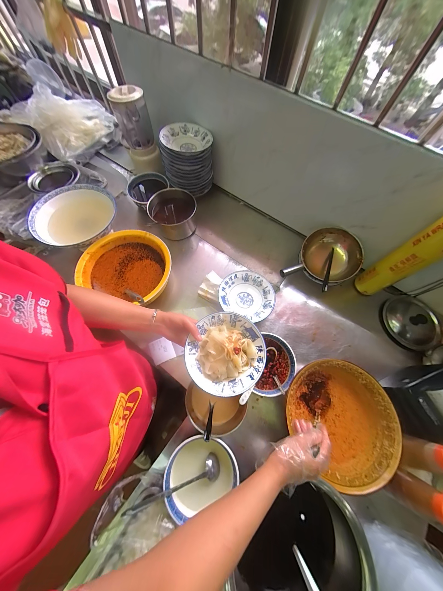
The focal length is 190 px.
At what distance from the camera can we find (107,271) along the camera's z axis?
0.68 meters

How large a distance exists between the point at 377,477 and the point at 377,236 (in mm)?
690

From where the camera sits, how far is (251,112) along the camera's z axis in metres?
0.59

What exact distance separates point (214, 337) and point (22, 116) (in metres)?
1.33

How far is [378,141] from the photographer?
1.541 feet

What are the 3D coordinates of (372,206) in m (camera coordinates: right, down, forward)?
(0.478, -0.282, 0.596)

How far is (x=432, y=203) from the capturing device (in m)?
0.51

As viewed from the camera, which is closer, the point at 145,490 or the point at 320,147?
the point at 145,490

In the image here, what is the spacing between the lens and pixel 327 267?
2.451 feet

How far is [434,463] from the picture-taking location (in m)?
0.41

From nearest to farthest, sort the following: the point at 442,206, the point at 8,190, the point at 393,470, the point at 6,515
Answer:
1. the point at 6,515
2. the point at 393,470
3. the point at 442,206
4. the point at 8,190

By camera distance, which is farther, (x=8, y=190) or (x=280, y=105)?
(x=8, y=190)

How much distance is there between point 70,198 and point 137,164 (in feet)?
1.05

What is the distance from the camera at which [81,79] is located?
997 mm

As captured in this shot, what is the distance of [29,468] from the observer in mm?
167

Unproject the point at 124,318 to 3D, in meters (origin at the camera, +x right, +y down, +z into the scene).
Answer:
(-0.236, 0.055, 0.459)

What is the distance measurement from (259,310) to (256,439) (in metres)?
0.44

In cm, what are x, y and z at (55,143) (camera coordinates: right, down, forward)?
(-79.1, -72.2, 89.9)

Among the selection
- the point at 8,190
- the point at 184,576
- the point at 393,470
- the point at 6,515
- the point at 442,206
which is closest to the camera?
the point at 6,515

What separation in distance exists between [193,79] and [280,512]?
1.46 metres

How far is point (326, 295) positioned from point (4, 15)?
2.04m

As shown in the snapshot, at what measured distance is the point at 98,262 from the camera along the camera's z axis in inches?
26.86

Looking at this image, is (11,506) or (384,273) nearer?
(11,506)
